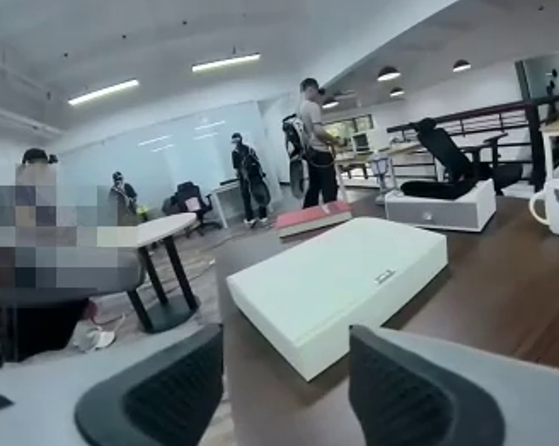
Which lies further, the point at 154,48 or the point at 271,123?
the point at 271,123

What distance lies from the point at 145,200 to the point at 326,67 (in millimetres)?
4273

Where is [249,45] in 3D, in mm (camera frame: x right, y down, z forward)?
(-616, -3595, 4486)

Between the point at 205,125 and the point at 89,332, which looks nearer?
the point at 89,332

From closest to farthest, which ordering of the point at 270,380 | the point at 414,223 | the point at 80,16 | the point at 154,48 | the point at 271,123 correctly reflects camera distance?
the point at 270,380
the point at 414,223
the point at 80,16
the point at 154,48
the point at 271,123

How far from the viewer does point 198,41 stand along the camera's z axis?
13.348 feet

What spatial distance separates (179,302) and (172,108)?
159.10 inches

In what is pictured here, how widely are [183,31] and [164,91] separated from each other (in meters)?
1.264

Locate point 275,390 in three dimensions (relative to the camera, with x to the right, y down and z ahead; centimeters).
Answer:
(-0.5, 20.0, 28.1)

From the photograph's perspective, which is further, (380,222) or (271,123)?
(271,123)

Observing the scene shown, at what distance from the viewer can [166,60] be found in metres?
4.232

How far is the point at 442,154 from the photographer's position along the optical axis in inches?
76.58

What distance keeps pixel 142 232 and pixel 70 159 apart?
13.775ft

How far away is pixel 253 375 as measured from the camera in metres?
0.313

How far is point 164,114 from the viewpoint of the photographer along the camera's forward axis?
459.7 cm

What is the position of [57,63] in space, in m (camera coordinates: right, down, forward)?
(-3.911, -2.688, 3.141)

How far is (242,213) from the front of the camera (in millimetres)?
4770

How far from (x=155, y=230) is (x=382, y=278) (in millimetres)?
1786

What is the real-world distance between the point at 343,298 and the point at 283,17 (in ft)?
17.927

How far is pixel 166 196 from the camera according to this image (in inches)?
189.95

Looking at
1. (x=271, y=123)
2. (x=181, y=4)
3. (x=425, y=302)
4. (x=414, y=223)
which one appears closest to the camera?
(x=425, y=302)

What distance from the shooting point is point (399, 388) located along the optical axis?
2.65 inches

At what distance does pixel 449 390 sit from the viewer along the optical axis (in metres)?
0.050
